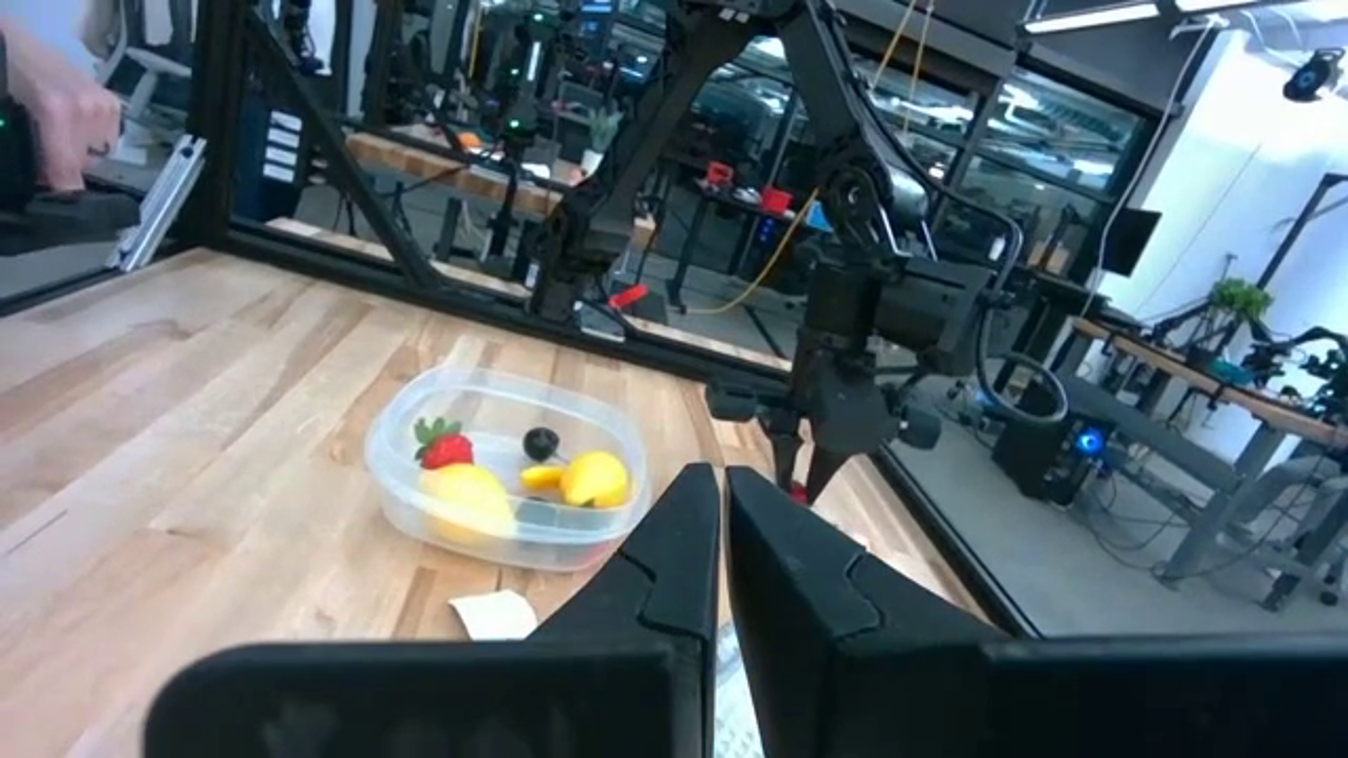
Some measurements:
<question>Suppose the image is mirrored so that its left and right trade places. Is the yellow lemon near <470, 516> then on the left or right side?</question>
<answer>right</answer>
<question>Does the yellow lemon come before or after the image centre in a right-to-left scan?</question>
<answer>after</answer>
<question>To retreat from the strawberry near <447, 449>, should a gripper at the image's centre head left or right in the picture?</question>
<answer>right</answer>
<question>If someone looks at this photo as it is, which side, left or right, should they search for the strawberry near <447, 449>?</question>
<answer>left</answer>
